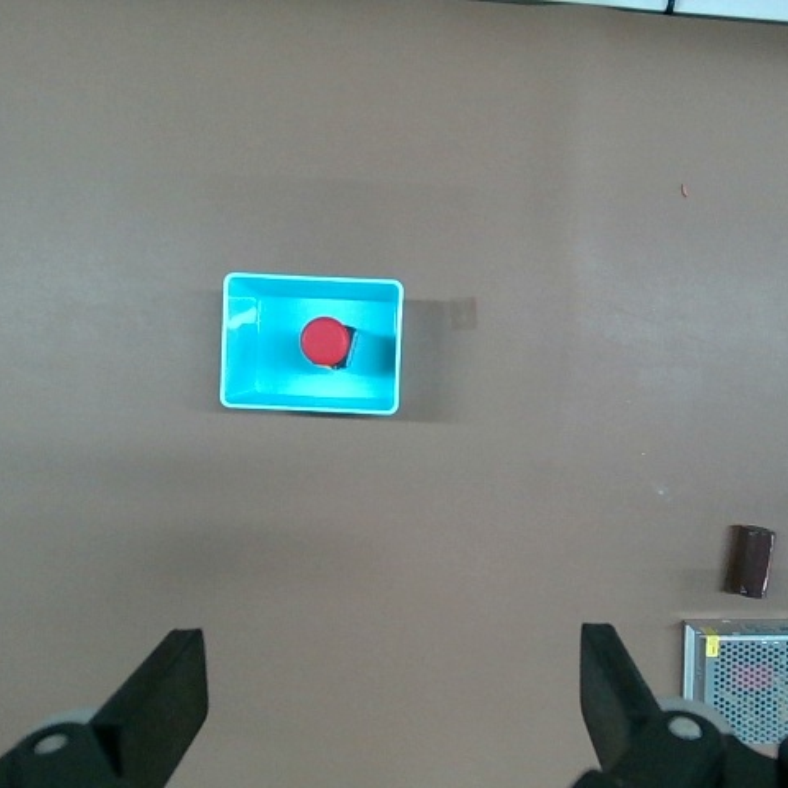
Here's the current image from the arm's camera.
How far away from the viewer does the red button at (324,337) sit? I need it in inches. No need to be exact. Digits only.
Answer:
19
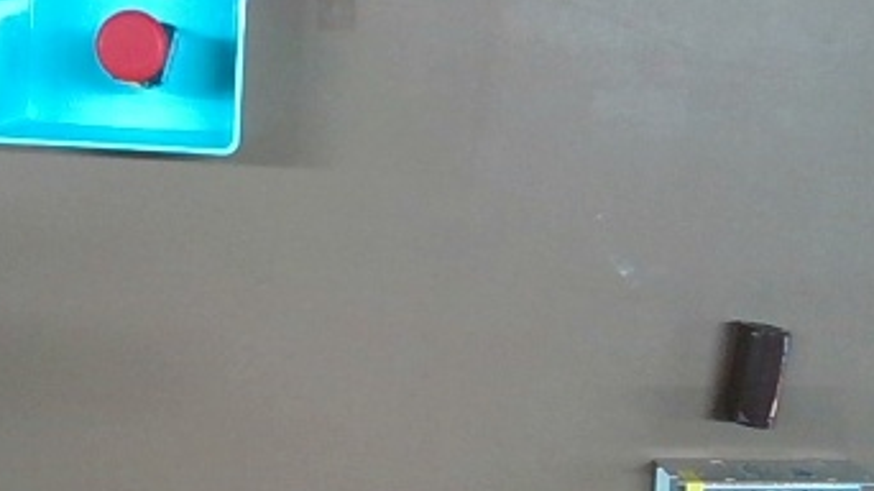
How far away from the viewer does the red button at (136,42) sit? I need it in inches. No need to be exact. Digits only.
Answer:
21
